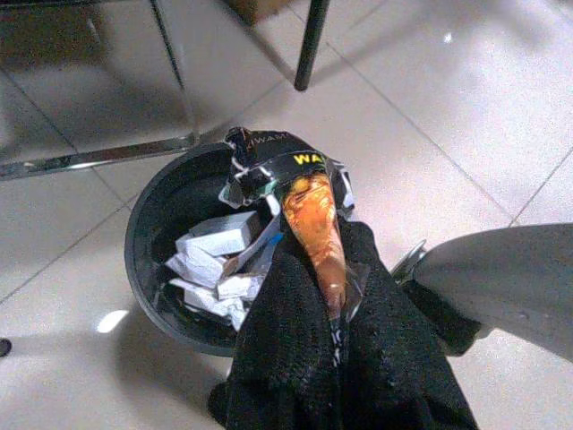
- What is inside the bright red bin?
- The bin is actually black or dark grey, and it holds crumpled white paper and other litter.
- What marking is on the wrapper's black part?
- Yellow lettering
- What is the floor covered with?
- Tiles
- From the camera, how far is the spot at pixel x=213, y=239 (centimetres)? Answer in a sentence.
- The spot at pixel x=213, y=239 has a depth from the camera of 48.1 cm.
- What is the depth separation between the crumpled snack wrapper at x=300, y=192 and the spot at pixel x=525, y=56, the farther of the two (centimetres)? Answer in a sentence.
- From the camera, the spot at pixel x=525, y=56 is more distant than the crumpled snack wrapper at x=300, y=192 by 77.7 cm.
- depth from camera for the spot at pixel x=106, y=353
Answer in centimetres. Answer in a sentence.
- The estimated depth of the spot at pixel x=106, y=353 from the camera is 58.4 cm.
